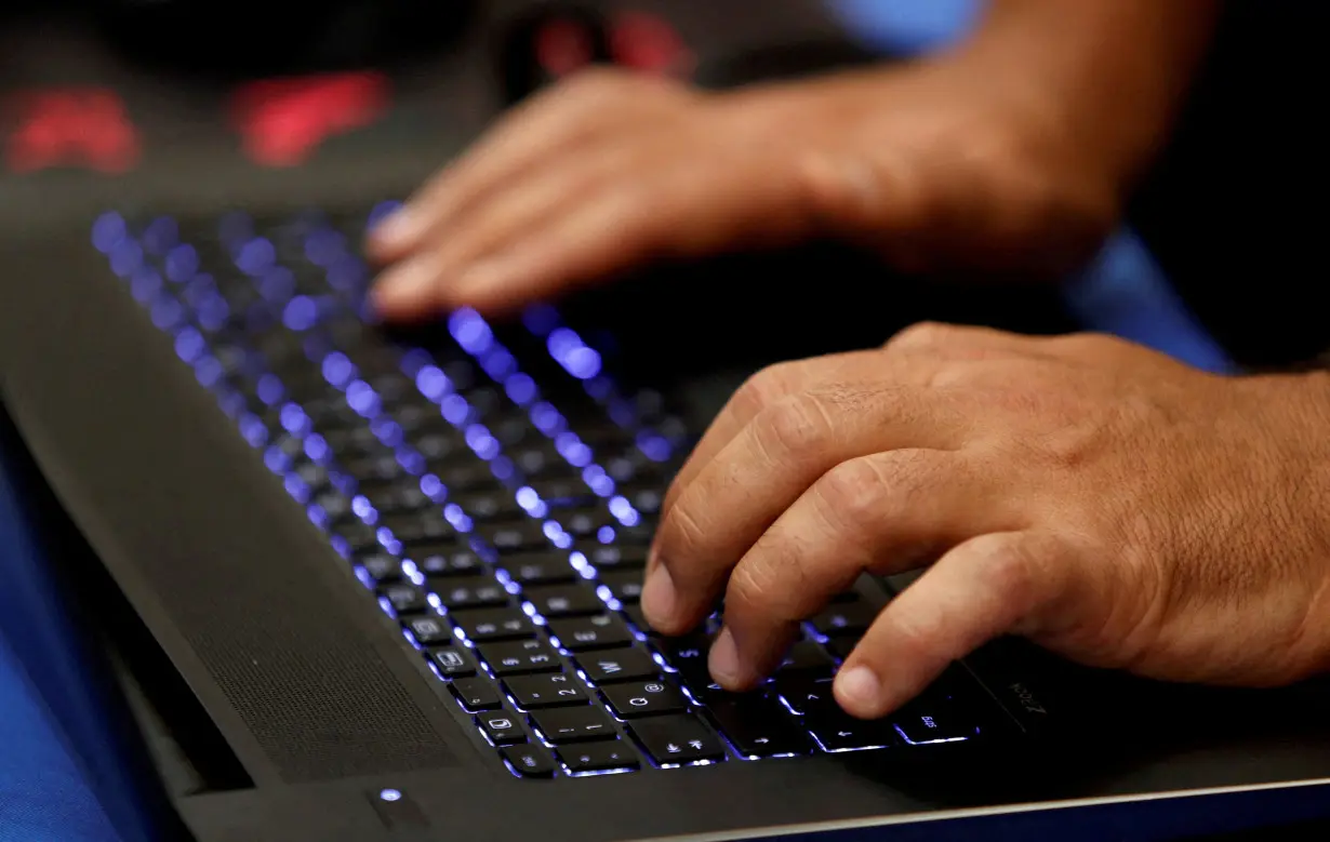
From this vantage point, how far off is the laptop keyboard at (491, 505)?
Seen from the camera, the laptop keyboard at (491, 505) lies at a depth of 62.7 centimeters.
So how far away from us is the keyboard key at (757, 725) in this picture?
The camera sees the keyboard key at (757, 725) at a depth of 54.1 centimeters.
